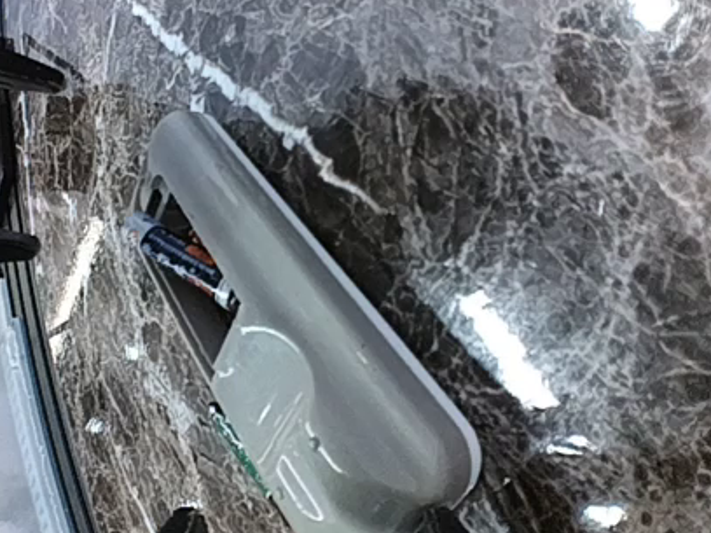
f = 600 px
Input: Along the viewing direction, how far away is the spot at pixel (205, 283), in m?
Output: 0.140 m
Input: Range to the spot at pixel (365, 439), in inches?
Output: 4.0 in
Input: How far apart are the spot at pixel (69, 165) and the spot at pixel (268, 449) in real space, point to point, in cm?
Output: 23.5 cm
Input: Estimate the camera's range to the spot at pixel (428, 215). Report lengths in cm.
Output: 11.7 cm
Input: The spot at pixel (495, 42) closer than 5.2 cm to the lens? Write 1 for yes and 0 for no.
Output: 0
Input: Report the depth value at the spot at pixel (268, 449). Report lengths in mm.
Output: 116 mm
